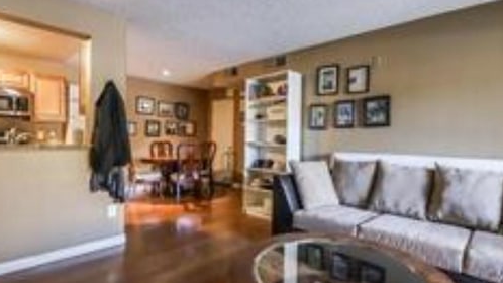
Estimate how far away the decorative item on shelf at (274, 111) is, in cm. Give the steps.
Endpoints: (265, 111), (286, 111)
True size ≈ 28.9 cm
Apparent size = 286 - 265 = 21 px
Focal length ≈ 340 px
Distance = focal length * true size / apparent size = 340 * 28.9 / 21 = 467.9 cm
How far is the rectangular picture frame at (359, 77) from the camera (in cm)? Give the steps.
Endpoints: (358, 64), (358, 93)
True size ≈ 34.9 cm
Apparent size = 93 - 64 = 29 px
Distance = focal length * true size / apparent size = 340 * 34.9 / 29 = 409.2 cm
